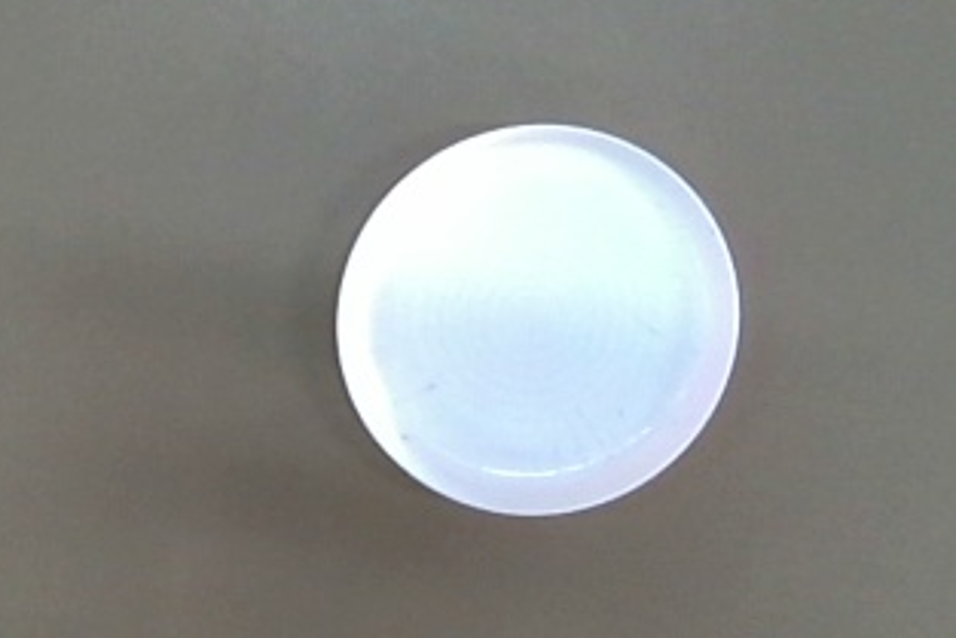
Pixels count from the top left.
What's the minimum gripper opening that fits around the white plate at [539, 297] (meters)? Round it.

It's about 0.19 m across.

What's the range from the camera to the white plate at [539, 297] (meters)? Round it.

Around 0.56 m.

